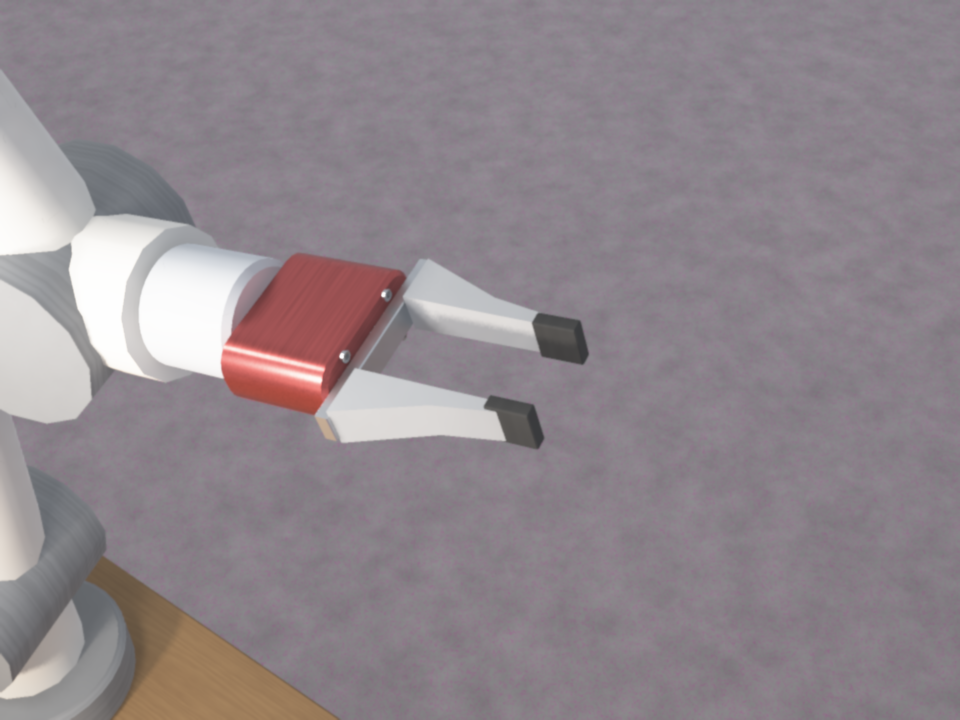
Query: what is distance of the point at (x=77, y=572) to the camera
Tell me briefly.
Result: Looks like 73.5cm.
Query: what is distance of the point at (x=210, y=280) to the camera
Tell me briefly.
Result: Looks like 51.9cm.
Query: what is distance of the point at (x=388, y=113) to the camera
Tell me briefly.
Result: Looks like 299.2cm.
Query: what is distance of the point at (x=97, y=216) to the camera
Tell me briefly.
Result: Looks like 56.0cm.
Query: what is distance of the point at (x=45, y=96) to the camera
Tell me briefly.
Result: Looks like 308.9cm.
